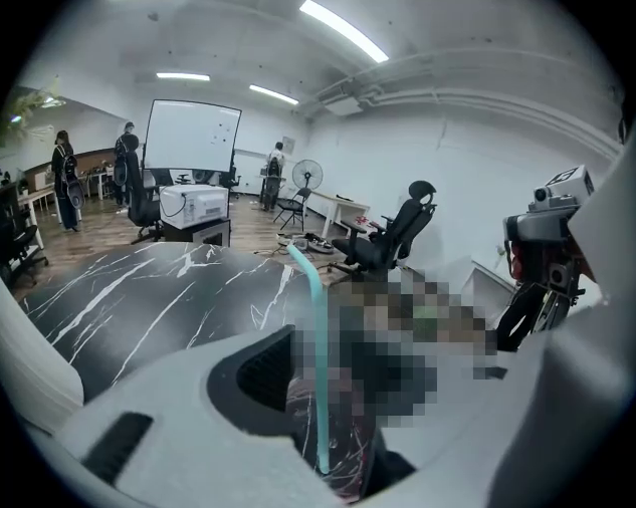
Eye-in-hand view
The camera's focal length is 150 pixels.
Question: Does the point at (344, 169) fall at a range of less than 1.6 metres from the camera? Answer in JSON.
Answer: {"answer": false}

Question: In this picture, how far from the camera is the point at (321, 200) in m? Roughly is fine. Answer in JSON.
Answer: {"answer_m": 4.3}

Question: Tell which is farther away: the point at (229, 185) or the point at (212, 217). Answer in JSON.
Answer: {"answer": "point at (229, 185)"}

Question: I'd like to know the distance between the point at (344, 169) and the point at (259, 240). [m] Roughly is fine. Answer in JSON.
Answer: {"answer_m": 2.8}

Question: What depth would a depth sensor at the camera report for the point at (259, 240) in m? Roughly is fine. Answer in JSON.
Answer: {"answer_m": 2.0}

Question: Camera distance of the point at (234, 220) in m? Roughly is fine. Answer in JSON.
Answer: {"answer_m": 2.5}

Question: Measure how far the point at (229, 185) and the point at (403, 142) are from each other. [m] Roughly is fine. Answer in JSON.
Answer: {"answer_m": 4.4}

